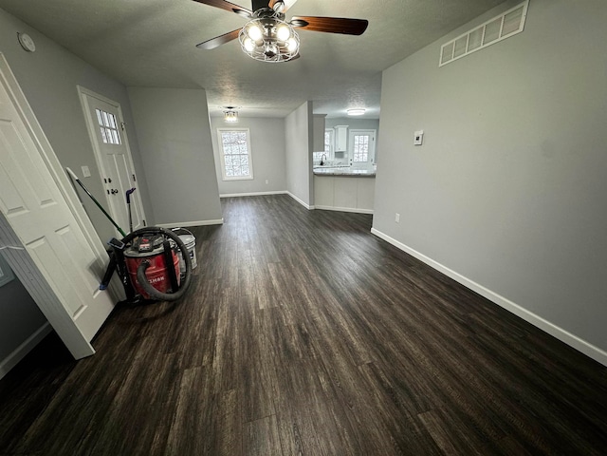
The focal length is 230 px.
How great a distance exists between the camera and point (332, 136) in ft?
28.1

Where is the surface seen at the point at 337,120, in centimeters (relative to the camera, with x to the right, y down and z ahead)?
(122, -391, 840)

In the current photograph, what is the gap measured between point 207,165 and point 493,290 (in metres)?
4.64

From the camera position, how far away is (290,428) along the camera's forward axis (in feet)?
3.92

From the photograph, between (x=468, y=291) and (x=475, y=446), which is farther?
(x=468, y=291)

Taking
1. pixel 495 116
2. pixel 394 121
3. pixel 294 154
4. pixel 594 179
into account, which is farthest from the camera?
pixel 294 154

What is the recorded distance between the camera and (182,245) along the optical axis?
2.30m

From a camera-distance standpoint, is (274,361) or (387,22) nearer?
(274,361)

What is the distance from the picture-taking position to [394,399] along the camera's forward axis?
1.33m

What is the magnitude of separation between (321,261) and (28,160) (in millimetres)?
2756

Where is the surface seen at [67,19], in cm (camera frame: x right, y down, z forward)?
(-199, -175, 195)

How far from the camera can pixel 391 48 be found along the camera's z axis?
2611mm

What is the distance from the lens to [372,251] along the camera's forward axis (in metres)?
3.35

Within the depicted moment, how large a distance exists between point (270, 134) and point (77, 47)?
533cm

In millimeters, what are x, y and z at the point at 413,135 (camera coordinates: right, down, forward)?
(1391, -1164, 2912)

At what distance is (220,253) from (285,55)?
2559mm

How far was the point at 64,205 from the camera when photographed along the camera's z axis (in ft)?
6.08

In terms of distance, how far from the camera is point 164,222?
14.9ft

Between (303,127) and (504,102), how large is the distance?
14.1ft

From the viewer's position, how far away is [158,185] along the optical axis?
4328 millimetres

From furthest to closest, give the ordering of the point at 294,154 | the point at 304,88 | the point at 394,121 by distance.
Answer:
the point at 294,154 → the point at 304,88 → the point at 394,121

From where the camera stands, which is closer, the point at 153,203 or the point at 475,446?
the point at 475,446

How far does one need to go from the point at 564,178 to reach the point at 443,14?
165 cm
